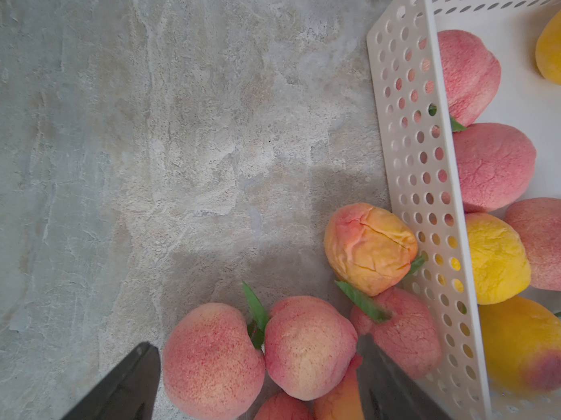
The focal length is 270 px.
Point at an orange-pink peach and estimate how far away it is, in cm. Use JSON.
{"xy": [309, 334], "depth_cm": 17.9}
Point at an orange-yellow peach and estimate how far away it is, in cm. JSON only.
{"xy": [212, 361], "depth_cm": 16.9}
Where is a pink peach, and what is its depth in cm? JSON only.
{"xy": [495, 149], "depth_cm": 19.9}
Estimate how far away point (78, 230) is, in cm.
21.6
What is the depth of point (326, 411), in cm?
18.8
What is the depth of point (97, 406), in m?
0.065
